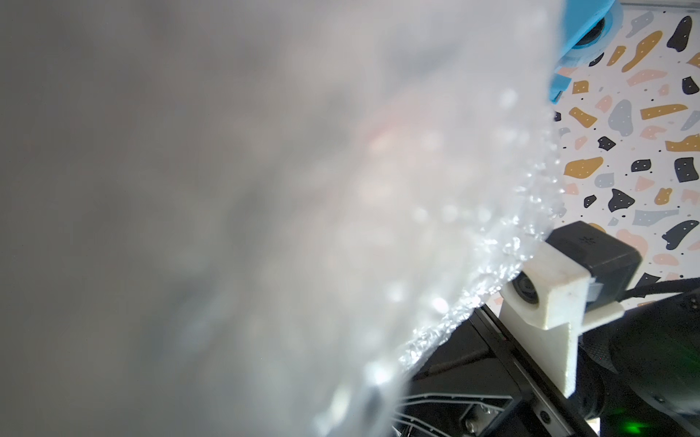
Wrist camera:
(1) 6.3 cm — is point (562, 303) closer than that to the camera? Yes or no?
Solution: no
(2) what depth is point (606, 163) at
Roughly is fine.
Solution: approximately 50 cm
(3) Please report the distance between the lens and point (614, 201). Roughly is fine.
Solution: approximately 50 cm
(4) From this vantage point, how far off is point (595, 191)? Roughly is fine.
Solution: approximately 51 cm
